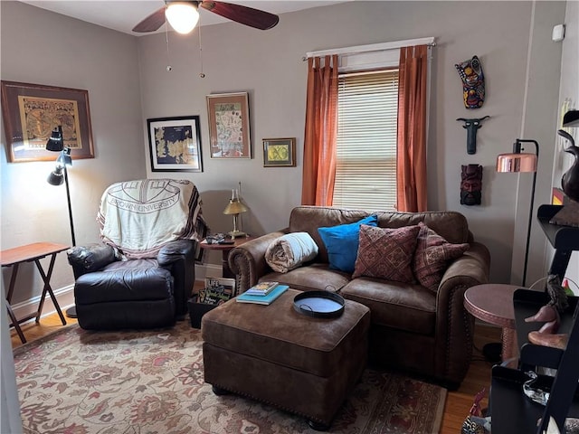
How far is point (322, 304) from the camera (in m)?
2.236
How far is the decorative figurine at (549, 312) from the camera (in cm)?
104.0
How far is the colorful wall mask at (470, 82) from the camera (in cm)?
288.3
